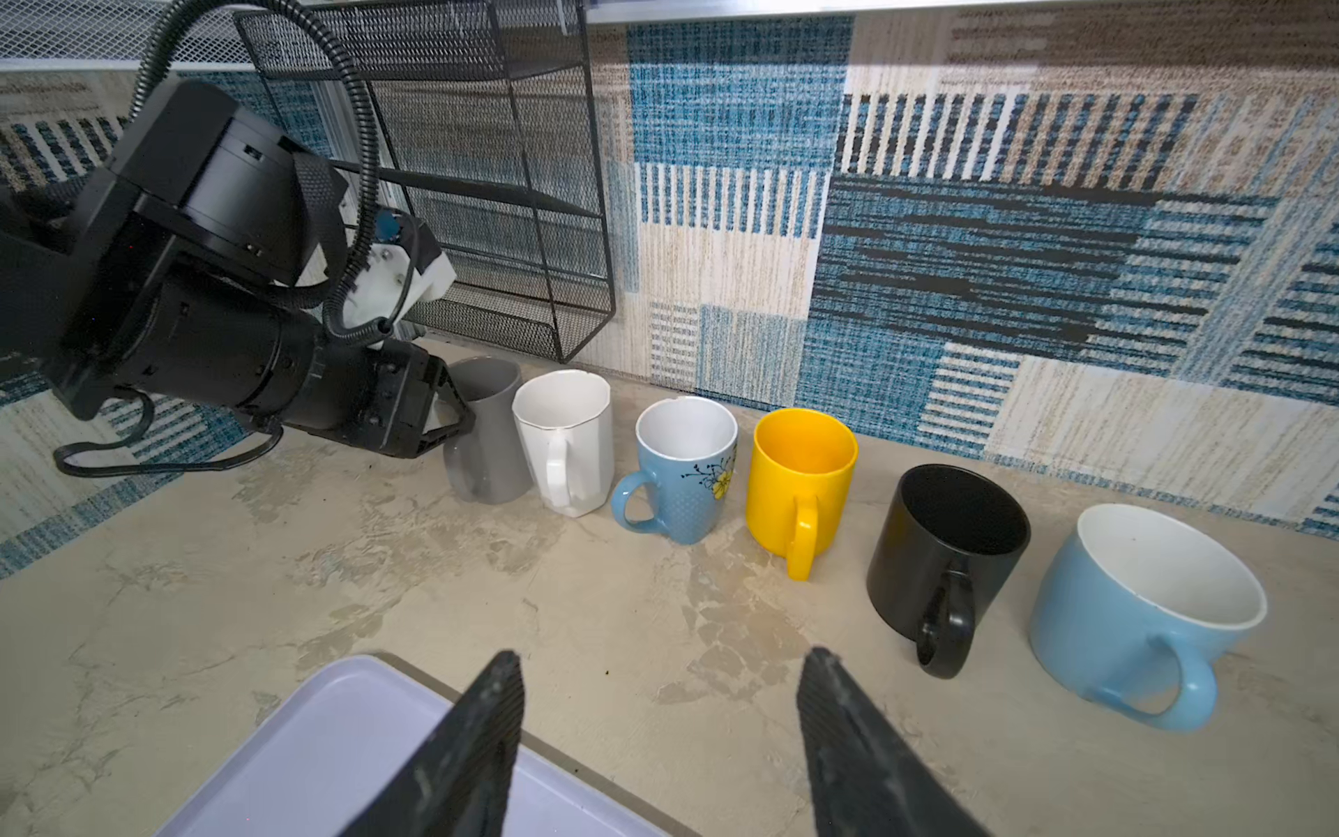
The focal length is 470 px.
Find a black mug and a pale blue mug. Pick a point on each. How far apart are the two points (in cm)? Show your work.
Black mug: at (941, 549), depth ≈ 30.1 cm
Pale blue mug: at (1138, 601), depth ≈ 25.8 cm
Gap across the image ≈ 8.4 cm
Depth gap = 30.1 − 25.8 = 4.3 cm
Straight-line distance = √(gap across the image² + depth gap²) = √(8.4² + 4.3²) = 9.4 cm
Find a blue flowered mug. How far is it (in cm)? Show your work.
Pixel: (685, 471)
Edges: (637, 454), (728, 484)
Span in pixels = √((728 − 637)² + (484 − 454)²) = 96 px
Real span ≈ 7.7 cm
Depth = focal length × real span ÷ span in pixels = 470 × 7.7 ÷ 96 = 37.7 cm
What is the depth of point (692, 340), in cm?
61.3
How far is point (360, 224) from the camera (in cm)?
23.9
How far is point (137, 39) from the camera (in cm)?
45.1
